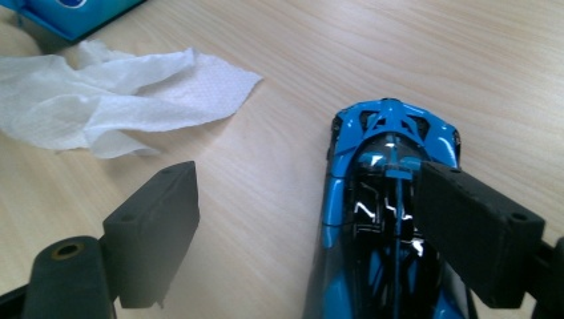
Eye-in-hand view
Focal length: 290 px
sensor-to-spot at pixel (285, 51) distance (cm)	22.9
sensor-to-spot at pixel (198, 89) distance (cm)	21.5
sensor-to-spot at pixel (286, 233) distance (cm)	15.7
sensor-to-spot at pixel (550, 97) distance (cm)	18.4
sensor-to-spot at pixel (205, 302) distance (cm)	14.3
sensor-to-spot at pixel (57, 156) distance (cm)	19.7
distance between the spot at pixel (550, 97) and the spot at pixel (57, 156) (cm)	32.8
